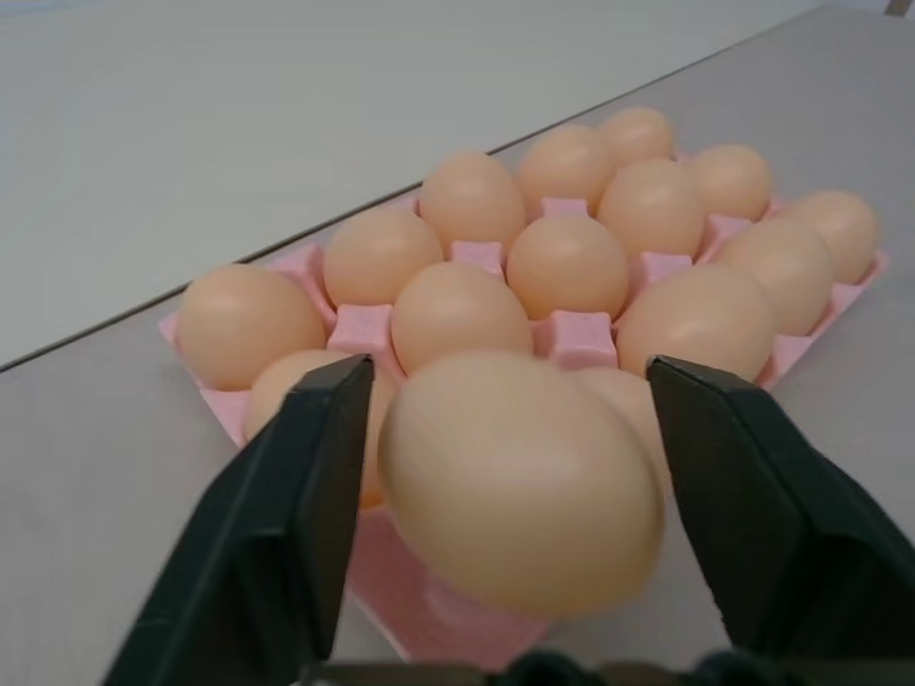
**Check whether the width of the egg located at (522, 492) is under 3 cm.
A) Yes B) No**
B)

